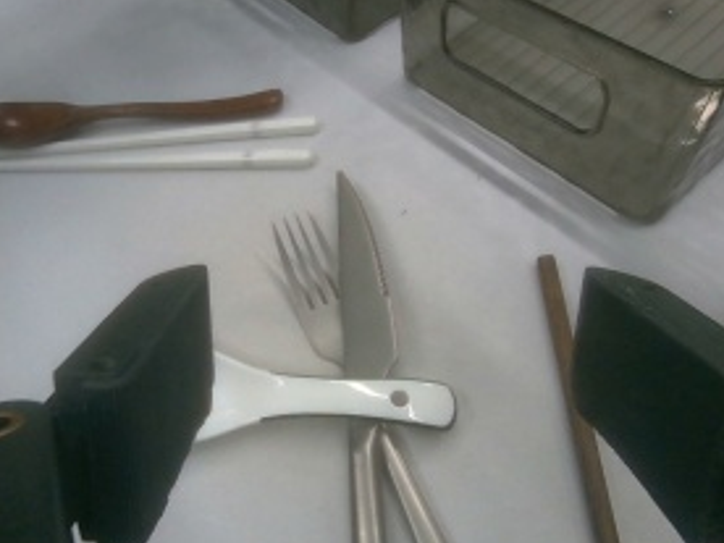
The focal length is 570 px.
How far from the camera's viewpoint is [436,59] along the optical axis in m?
0.27

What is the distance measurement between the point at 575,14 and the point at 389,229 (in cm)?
17.5

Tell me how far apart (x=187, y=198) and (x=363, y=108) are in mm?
103

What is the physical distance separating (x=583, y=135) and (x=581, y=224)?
0.04 metres

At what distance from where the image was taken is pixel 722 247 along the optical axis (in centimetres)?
23.6

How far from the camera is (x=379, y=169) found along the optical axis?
0.28m

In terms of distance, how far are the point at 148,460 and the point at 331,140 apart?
239 millimetres

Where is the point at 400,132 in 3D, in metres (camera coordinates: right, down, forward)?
(0.019, -0.071, 0.289)

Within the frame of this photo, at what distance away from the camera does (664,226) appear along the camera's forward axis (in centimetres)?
24.4

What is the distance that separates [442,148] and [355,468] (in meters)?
0.16

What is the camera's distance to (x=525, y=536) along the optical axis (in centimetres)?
18.8

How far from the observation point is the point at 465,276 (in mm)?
241

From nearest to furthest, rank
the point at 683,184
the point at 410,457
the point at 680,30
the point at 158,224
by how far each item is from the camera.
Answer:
1. the point at 410,457
2. the point at 683,184
3. the point at 158,224
4. the point at 680,30

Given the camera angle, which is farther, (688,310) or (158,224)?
(158,224)

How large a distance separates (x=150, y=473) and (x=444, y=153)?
0.763ft

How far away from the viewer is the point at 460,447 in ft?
0.67

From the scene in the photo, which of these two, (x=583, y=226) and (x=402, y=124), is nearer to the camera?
(x=583, y=226)

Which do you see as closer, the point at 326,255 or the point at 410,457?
the point at 410,457

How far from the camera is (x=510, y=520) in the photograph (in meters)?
0.19

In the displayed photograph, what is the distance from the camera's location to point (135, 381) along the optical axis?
6.7cm

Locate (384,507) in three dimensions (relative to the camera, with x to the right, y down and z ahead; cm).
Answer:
(0.7, 7.9, 19.3)

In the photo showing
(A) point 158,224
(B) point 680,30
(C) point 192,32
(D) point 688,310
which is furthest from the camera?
(C) point 192,32

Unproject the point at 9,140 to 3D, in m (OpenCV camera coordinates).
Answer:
(-0.196, -0.073, 0.306)
